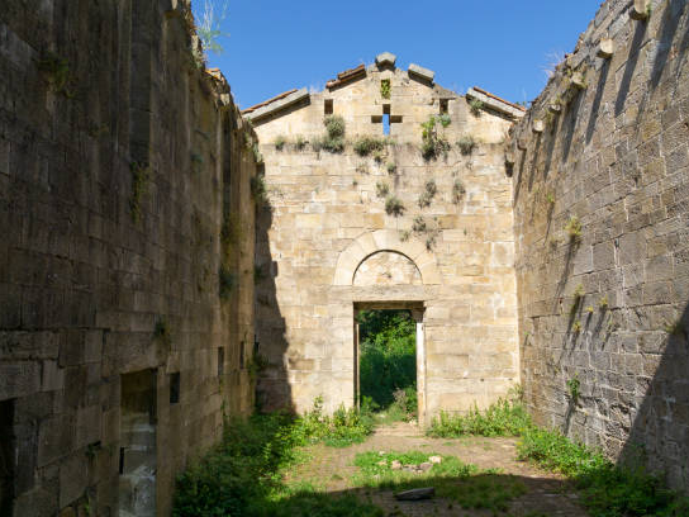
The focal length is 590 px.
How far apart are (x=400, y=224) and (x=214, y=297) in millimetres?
4504

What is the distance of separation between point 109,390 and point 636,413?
228 inches

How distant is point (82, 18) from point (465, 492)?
6.55 m

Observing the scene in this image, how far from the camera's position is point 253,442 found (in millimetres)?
8876

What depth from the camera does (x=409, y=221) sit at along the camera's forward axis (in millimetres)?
11659

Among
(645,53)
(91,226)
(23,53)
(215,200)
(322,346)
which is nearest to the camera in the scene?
(23,53)

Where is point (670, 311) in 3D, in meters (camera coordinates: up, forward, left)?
(-0.56, 6.23, -3.46)

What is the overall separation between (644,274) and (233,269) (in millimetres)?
6052

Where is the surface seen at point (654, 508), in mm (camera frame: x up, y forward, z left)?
(-2629, 6171, -3255)

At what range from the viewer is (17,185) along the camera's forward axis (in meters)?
3.57

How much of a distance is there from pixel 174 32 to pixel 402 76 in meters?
6.18

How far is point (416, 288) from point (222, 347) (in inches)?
163

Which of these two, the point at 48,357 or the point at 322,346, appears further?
the point at 322,346

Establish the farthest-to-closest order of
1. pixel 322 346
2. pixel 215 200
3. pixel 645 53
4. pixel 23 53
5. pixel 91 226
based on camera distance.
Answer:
pixel 322 346 > pixel 215 200 > pixel 645 53 > pixel 91 226 > pixel 23 53

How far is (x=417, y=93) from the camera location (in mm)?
12078

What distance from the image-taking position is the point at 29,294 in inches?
144

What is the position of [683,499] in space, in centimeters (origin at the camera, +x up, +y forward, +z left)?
(-241, 587, -339)

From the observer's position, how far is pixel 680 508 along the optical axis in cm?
582

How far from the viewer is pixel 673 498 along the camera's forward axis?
6.07 meters

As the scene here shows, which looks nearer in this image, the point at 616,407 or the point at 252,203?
the point at 616,407

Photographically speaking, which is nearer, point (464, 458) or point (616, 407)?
point (616, 407)

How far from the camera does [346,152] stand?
11.9 metres

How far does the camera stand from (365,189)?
38.6 feet
